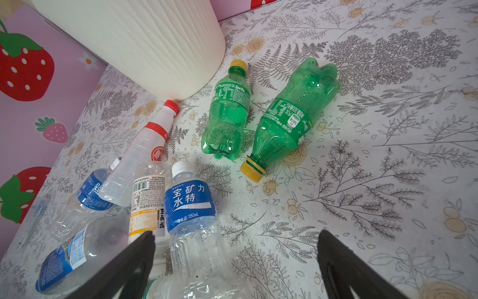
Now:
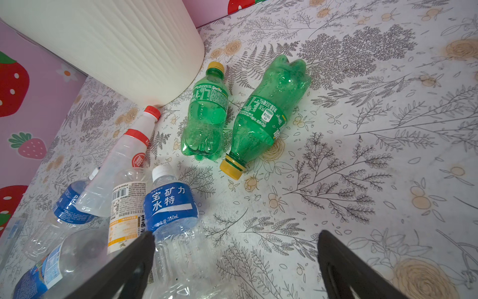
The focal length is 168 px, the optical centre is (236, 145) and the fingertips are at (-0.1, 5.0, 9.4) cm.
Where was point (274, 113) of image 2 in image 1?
[301, 118]
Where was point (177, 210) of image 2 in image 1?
[197, 208]
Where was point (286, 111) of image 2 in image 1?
[313, 117]
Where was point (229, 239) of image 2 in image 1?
[245, 240]
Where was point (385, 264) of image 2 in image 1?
[410, 284]
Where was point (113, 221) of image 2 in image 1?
[134, 212]
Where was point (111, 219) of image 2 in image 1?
[132, 210]
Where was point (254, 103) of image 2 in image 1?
[280, 107]
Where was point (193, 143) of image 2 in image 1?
[214, 142]
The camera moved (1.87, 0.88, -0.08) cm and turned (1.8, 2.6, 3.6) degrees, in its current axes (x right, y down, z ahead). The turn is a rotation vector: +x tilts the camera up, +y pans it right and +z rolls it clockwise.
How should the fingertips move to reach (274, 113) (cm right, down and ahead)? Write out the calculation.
In image 1: (301, 118)
Lens distortion: small
With the camera's turn undone = (301, 118) rotated by (-1.8, -2.6, -3.6) degrees = (290, 120)
Shift in x = 290 - 274 = 16 px
Pixels from centre = 290 - 236 = 54 px
Depth = (focal length × move right - pixels from centre × move ahead) / shift = (168 × 1.87 - 54 × (-0.08)) / 16 = (314.16 - (-4.32)) / 16 = 318.48 / 16 = 19.9 cm
Right of the camera ≈ 4.6 cm
Down from the camera ≈ -3.6 cm
Offset = (right, down, depth) - fingertips = (4.6, -3.6, 19.9) - (-0.1, 5.0, 9.4) = (4.7, -8.6, 10.5) cm
Between the fingers? no
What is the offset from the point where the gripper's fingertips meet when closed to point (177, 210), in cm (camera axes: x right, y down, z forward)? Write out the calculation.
In image 1: (197, 208)
Lens distortion: small
With the camera's turn undone = (197, 208) rotated by (-1.8, -2.6, -3.6) degrees = (193, 217)
Shift in x = 193 - 177 = 16 px
Pixels from centre = 193 - 236 = -43 px
Depth = (focal length × move right - pixels from centre × move ahead) / shift = (168 × 1.87 - (-43) × (-0.08)) / 16 = (314.16 - 3.44) / 16 = 310.72 / 16 = 19.4 cm
Right of the camera ≈ -6.8 cm
Down from the camera ≈ 7.0 cm
Offset = (right, down, depth) - fingertips = (-6.8, 7.0, 19.4) - (-0.1, 5.0, 9.4) = (-6.7, 2.0, 10.0) cm
Between the fingers? no
